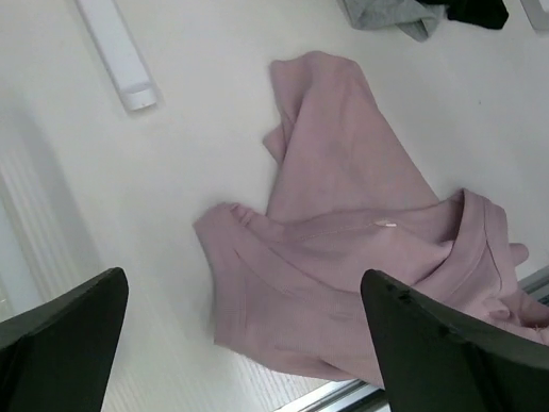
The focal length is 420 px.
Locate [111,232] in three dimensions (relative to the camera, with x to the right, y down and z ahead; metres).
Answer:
(-0.144, 0.023, 0.357)

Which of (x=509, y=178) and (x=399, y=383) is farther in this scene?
(x=509, y=178)

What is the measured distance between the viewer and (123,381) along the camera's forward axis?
0.325 metres

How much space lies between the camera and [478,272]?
0.362 meters

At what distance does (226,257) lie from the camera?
0.348 metres

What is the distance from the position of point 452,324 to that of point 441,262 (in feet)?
0.984

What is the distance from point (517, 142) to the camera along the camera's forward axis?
46.9cm

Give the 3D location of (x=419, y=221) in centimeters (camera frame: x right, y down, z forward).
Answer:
(14.1, 1.6, 41.1)

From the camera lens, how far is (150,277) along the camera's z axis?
0.353 meters

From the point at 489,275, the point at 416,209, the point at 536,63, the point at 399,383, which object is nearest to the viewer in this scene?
the point at 399,383

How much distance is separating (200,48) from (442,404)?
40.7 centimetres

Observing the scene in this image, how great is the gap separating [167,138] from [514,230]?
0.363 metres

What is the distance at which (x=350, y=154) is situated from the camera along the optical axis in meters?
0.415

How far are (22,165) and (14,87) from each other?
0.078m

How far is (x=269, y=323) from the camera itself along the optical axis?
1.081ft

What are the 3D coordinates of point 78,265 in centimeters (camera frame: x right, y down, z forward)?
(-16.8, 5.1, 34.3)

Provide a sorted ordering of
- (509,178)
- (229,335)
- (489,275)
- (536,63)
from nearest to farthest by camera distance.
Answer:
(229,335) → (489,275) → (509,178) → (536,63)

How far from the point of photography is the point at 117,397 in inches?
12.62

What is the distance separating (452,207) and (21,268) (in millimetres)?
376

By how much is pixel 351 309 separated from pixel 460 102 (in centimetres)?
27.3

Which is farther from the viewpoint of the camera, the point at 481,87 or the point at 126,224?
the point at 481,87

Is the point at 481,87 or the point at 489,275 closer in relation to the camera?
the point at 489,275

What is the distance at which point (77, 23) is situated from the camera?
1.333 feet
